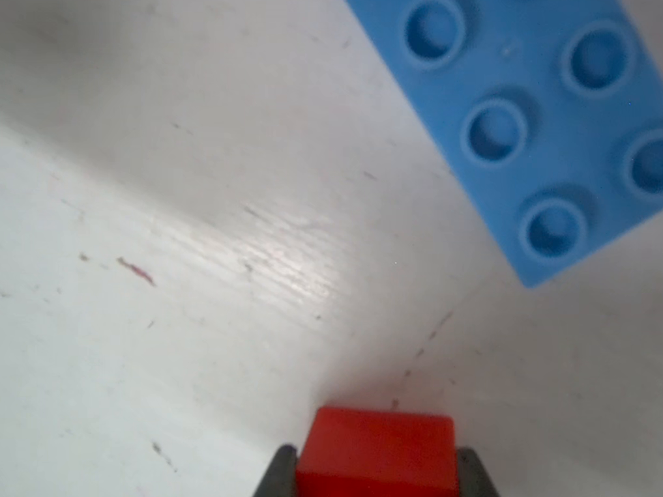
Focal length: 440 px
range the white bench at (16, 375) to the light blue brick at (509, 52) = 13.7cm
range the spot at pixel (529, 58) to the spot at pixel (339, 119) = 3.8cm
range the spot at pixel (224, 102) to the spot at pixel (626, 494) = 12.1cm
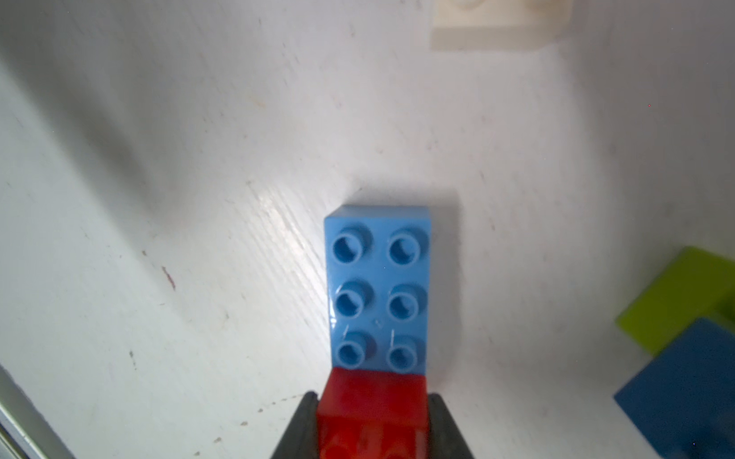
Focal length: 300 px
range the dark blue brick at (717, 406) to the red brick at (371, 419) = 7.8cm
range the lime green brick at (699, 295) to the longer light blue brick at (379, 289) = 8.2cm
range the white brick at (500, 16) to the spot at pixel (256, 18) = 6.2cm
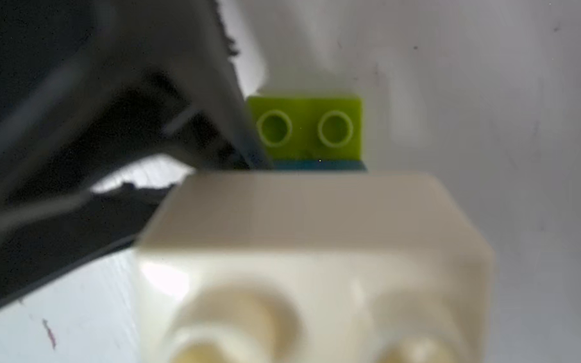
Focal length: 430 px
range the spot at pixel (558, 195) to the spot at pixel (533, 55) = 4.3cm
range the spot at pixel (424, 111) to the spot at pixel (336, 6) = 4.1cm
range the spot at pixel (437, 99) to the spot at pixel (306, 43) = 4.3cm
